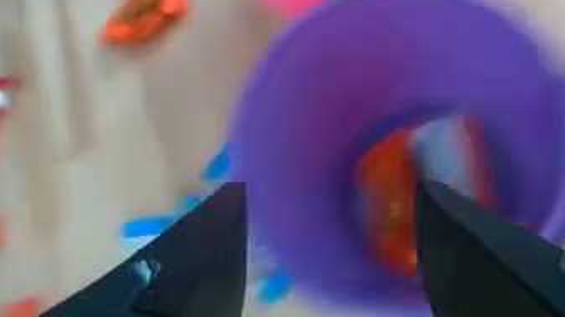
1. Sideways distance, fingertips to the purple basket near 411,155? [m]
0.06 metres right
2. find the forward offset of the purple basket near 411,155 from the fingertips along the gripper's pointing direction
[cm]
about 19 centimetres
